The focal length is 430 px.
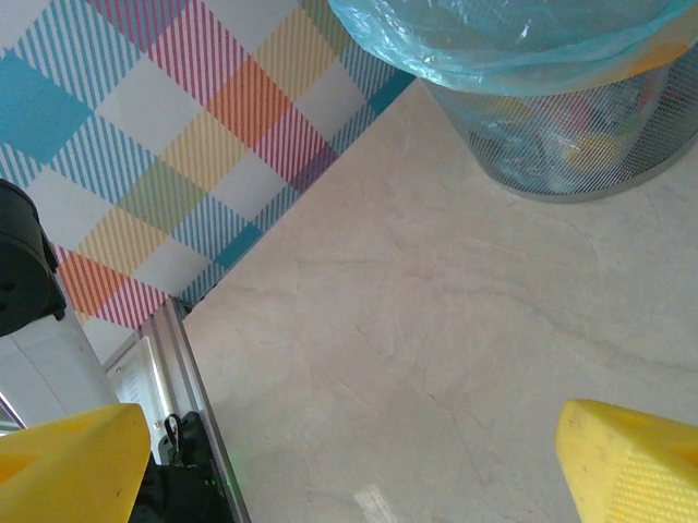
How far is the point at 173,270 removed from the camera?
66.5 centimetres

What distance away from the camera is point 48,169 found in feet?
1.631

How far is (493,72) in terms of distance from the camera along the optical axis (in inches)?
9.42

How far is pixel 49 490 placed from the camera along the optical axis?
0.064 m

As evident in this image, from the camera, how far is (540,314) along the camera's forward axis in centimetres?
37.1

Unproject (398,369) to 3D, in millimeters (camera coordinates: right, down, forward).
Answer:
(54, 105, 420)

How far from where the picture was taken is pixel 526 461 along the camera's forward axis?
1.079 ft

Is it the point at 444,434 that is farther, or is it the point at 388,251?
the point at 388,251

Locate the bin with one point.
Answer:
(567, 142)

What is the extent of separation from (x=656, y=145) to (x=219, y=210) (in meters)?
0.530

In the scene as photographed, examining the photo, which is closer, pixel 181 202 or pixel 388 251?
pixel 388 251

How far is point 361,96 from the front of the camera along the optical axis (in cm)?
64.4

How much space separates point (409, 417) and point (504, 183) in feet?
0.800

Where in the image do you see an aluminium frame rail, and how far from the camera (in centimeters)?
(191, 392), 56.5 centimeters

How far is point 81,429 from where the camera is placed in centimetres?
7.7

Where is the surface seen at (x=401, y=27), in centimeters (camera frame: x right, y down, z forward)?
(3.2, -12.9, 23.3)

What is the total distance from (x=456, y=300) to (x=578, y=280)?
4.25 inches

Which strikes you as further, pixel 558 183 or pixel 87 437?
pixel 558 183

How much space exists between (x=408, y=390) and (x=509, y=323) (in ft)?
0.370
